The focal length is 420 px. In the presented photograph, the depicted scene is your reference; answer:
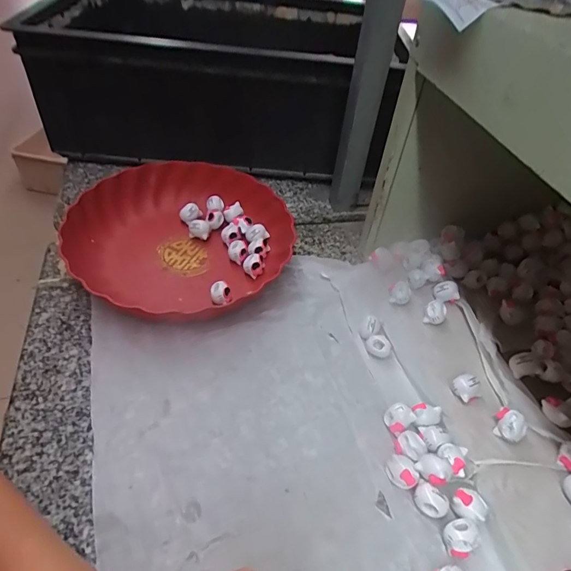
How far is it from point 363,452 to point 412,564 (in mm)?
85

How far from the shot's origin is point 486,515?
320 mm

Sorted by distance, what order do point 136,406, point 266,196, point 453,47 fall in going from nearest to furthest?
point 453,47
point 136,406
point 266,196

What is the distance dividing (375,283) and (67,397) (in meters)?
0.326

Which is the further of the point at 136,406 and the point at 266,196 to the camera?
the point at 266,196

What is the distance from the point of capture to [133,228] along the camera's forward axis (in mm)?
527

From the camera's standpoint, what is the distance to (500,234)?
529 millimetres

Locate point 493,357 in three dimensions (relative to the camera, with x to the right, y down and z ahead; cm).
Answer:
(19.8, 6.8, 40.4)

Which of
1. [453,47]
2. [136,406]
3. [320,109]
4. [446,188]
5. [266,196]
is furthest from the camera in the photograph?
[320,109]

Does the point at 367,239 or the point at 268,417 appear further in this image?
the point at 367,239

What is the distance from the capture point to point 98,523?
29.9cm

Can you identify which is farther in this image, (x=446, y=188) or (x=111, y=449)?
(x=446, y=188)

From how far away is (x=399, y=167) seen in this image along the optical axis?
44.8 centimetres

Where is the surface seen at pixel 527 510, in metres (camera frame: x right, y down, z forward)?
(0.184, 0.171, 0.323)

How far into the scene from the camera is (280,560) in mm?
293

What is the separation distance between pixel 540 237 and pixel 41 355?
0.558 meters

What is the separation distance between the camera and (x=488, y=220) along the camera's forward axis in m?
0.524

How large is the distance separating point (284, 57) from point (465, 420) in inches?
17.65

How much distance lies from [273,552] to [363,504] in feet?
0.257

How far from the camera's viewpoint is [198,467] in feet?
1.095

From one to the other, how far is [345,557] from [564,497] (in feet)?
0.583

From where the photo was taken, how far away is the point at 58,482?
0.319 m

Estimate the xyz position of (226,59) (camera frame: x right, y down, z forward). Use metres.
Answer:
(-0.071, -0.272, 0.513)
